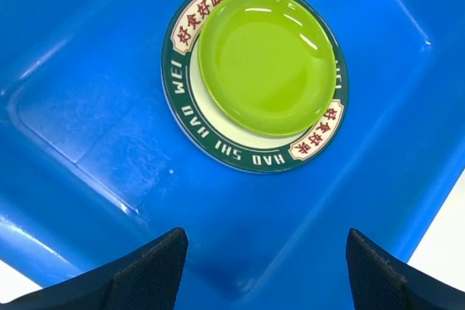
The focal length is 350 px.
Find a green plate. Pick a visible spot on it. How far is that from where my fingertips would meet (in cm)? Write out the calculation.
Where the fingertips would meet: at (264, 234), depth ≈ 14.9 cm
Green plate: at (267, 60), depth ≈ 36.0 cm
Forward = object depth - fingertip depth = 36.0 - 14.9 = 21.1 cm
Right of the fingertips ≈ -0.5 cm
Down from the fingertips ≈ -15.7 cm
Total distance = √(forward² + right² + down²) = √(21.1² + (-0.5)² + (-15.7)²) = 26.3 cm
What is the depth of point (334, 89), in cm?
38.5
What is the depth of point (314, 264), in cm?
34.0
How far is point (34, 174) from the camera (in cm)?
27.9
